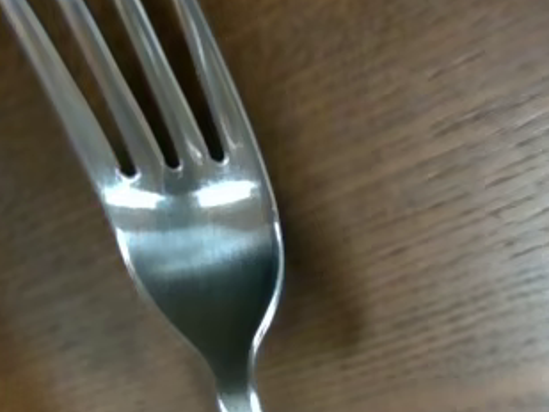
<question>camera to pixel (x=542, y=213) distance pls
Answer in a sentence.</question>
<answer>The distance from the camera to pixel (x=542, y=213) comes out to 99mm.</answer>
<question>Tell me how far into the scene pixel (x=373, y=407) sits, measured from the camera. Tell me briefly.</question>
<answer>Pixel (x=373, y=407) has a depth from the camera of 118mm.</answer>
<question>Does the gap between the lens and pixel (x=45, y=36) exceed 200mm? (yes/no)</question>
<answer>No</answer>
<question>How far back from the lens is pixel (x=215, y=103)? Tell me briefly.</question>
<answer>Pixel (x=215, y=103) is at a depth of 89mm.</answer>
